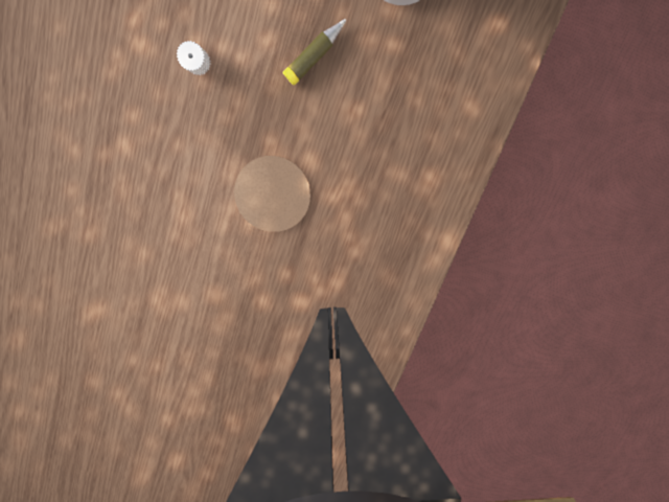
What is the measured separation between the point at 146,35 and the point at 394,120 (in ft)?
0.962

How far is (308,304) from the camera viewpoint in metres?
0.472

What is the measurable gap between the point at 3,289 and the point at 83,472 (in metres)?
0.307

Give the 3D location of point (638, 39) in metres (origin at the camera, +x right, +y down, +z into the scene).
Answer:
(0.875, -0.610, 0.991)

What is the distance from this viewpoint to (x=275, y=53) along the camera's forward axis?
390mm

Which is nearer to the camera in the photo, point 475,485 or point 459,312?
point 459,312

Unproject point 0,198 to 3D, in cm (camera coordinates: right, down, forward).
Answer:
(-40.9, -6.5, 42.1)

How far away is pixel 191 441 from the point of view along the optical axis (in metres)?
0.525

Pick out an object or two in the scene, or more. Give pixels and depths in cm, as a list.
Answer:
- coaster [272, 194]: 42.7 cm
- marker [313, 53]: 37.5 cm
- gear [193, 58]: 36.8 cm

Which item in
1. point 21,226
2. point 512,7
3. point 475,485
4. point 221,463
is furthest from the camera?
point 475,485

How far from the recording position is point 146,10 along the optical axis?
374mm

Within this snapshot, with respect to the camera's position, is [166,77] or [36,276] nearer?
[166,77]

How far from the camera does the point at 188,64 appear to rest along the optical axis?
1.211 feet

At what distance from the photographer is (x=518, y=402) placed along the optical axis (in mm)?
1309

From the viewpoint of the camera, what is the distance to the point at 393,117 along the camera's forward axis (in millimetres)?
412

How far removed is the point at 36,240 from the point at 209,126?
0.268 meters

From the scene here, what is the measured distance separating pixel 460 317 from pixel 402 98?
3.178 feet

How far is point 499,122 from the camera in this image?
0.418m
